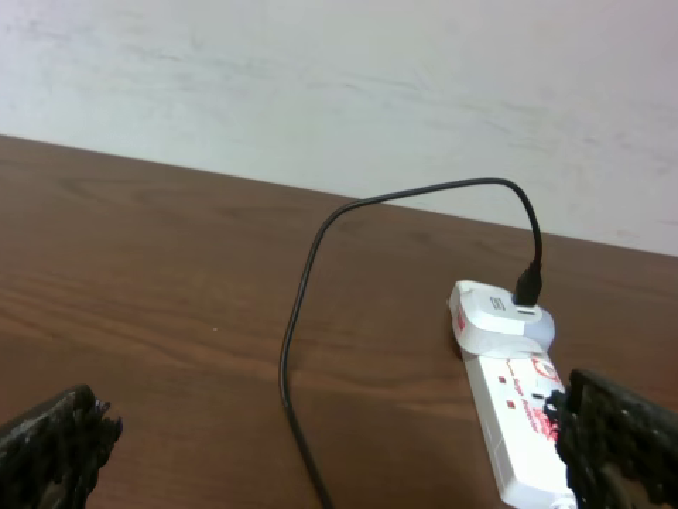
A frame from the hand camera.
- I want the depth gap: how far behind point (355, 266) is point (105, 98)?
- 101 mm
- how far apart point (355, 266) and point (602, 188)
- 365 mm
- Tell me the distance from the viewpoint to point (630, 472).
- 77 mm
